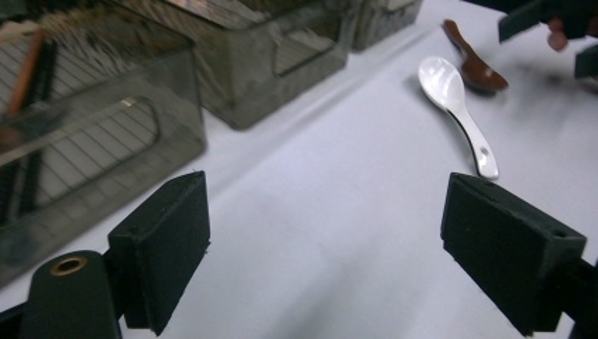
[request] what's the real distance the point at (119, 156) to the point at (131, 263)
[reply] 0.162m
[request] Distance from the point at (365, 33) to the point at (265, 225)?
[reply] 0.237m
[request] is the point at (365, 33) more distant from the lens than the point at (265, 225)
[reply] yes
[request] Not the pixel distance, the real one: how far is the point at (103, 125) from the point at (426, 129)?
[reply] 0.250m
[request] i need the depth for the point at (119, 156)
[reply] 0.201m
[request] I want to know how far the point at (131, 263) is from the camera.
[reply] 0.065m
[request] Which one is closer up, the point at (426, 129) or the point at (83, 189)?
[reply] the point at (83, 189)
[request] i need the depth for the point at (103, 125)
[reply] 0.220m
